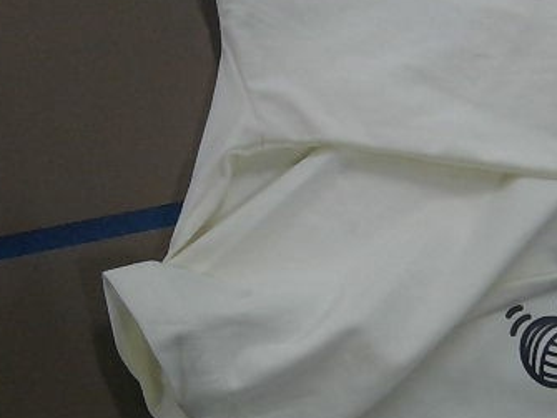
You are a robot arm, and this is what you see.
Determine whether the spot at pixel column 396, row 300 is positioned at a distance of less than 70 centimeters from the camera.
yes
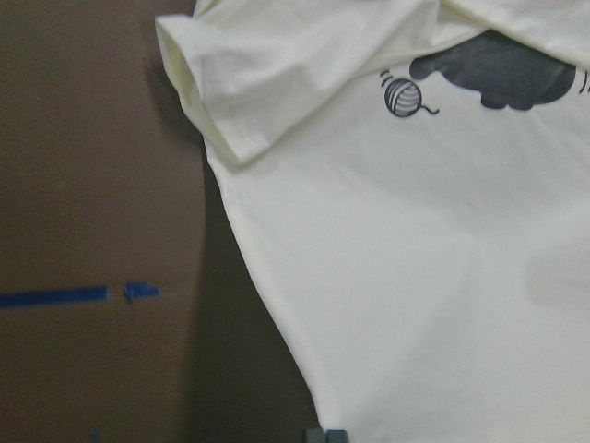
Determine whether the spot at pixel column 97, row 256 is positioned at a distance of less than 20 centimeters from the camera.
no
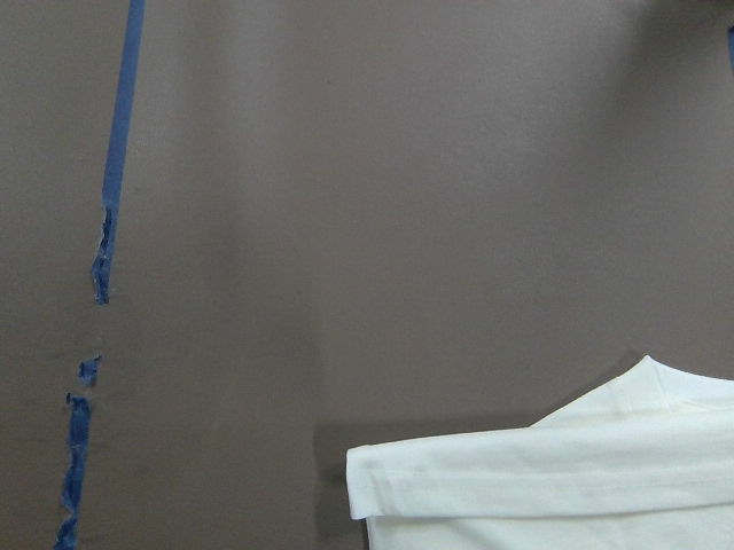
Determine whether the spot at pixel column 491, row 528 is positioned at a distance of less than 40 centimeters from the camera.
yes
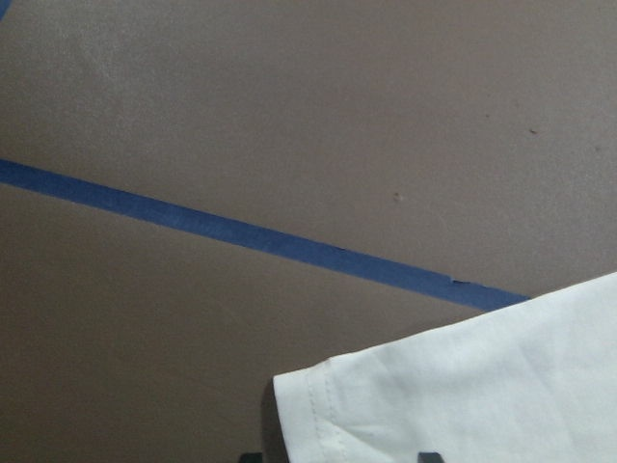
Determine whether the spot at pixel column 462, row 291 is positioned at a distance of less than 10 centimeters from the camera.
no
